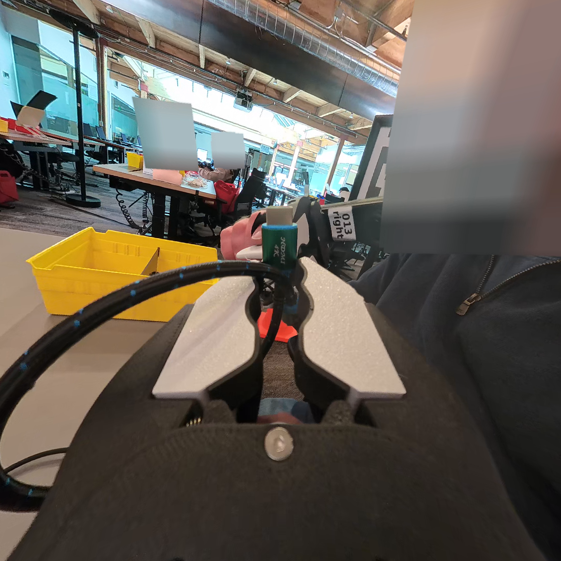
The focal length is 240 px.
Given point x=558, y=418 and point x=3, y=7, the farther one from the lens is point x=3, y=7.
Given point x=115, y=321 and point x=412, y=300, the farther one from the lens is point x=115, y=321.
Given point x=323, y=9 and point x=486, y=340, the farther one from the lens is point x=323, y=9.
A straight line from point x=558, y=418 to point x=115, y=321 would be 57.4 centimetres long.
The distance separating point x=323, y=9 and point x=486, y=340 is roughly 470.7 centimetres.
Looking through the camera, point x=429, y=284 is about 33.1 centimetres away.
